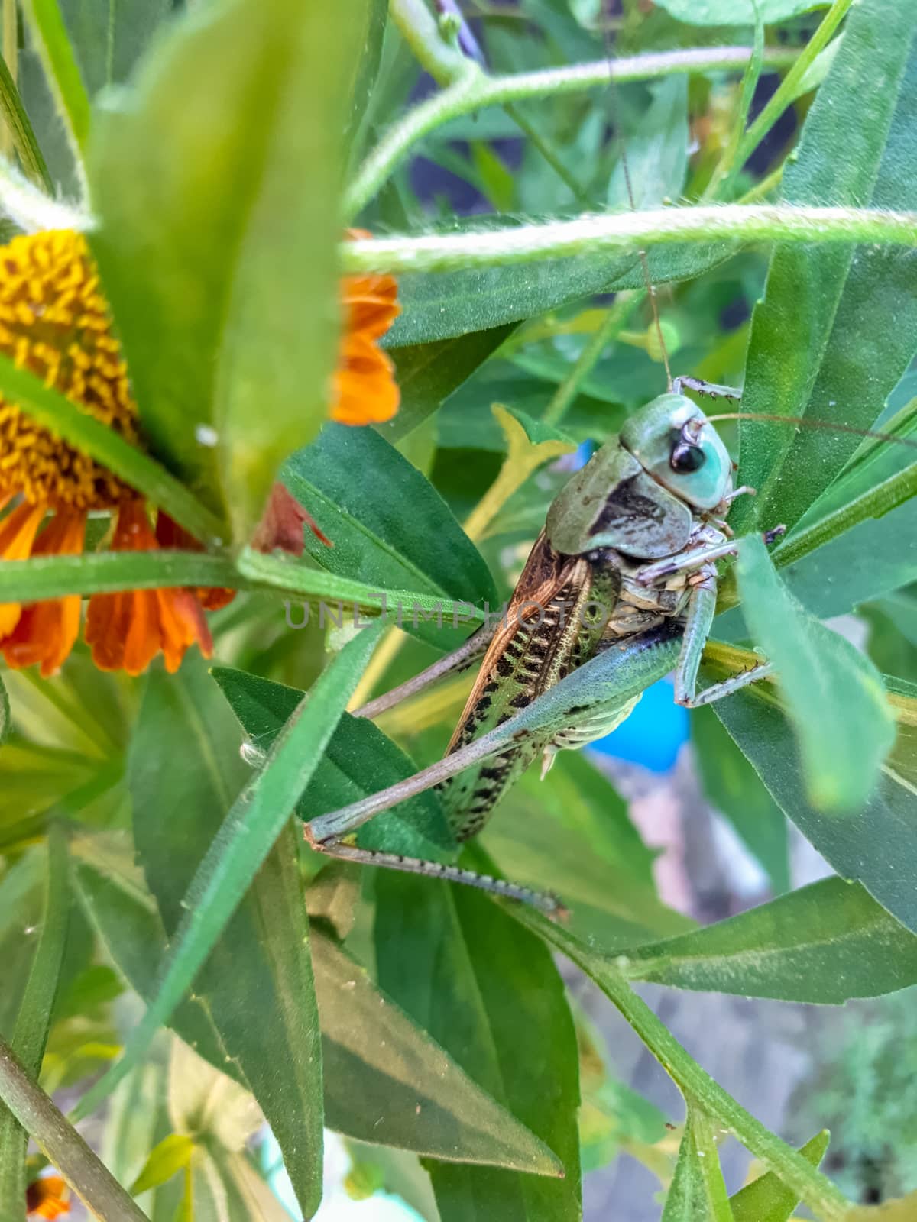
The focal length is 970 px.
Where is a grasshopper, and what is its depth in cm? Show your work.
Pixel: (581, 616)
Opposite edges: (401, 869), (739, 392)
Span in the image = sqrt((739 - 401)^2 + (869 - 392)^2) = 585 px
True span: about 4.1 cm
Depth = focal length * true span / span in the image = 970 * 4.1 / 585 = 6.8 cm
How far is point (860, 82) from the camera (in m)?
0.047
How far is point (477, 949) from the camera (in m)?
0.066
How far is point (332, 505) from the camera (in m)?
0.053
